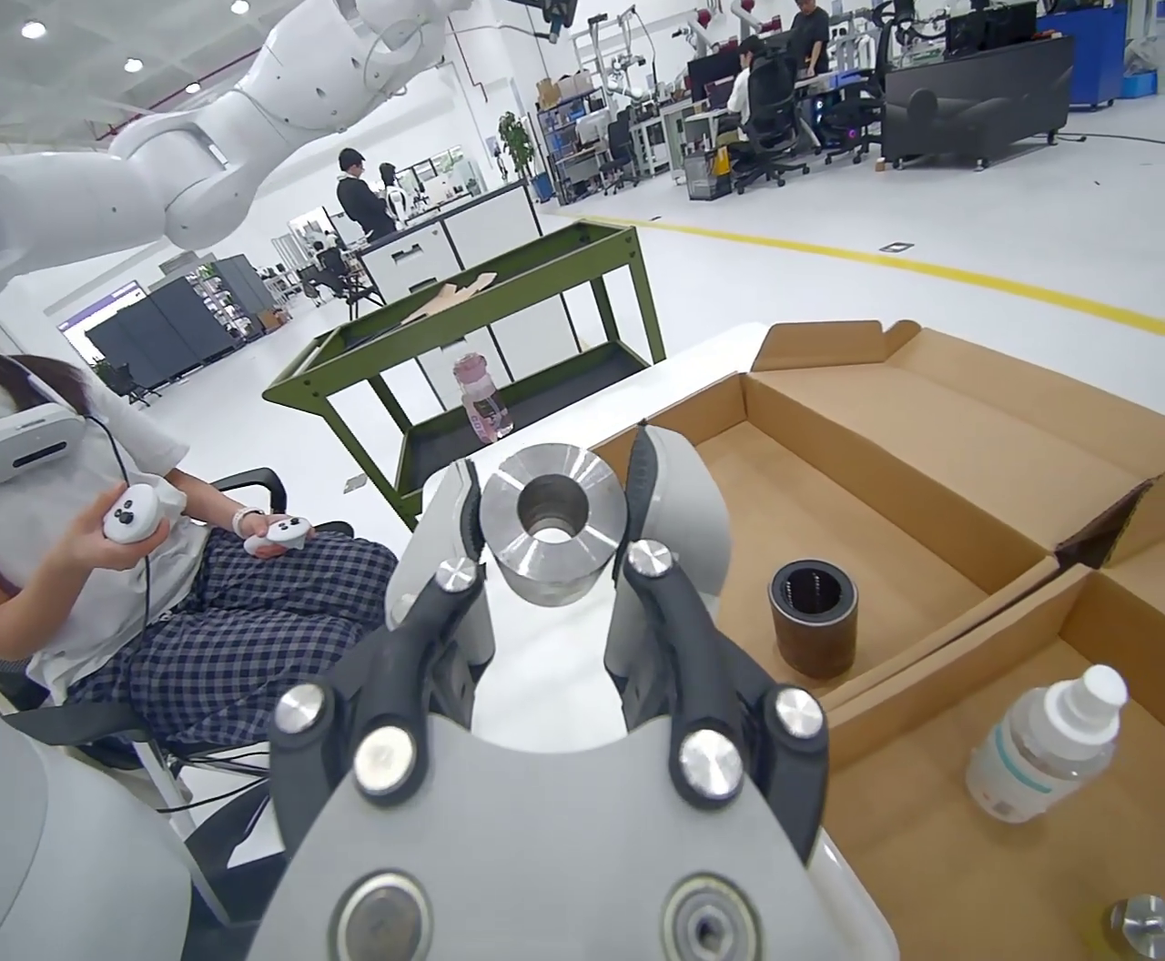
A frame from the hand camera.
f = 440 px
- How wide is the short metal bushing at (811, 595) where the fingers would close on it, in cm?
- 4.8 centimeters
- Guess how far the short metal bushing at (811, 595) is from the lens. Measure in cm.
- 28.8 centimeters
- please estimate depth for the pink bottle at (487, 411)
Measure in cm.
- 107.2 centimeters
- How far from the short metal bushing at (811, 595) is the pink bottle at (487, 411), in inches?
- 34.8 inches
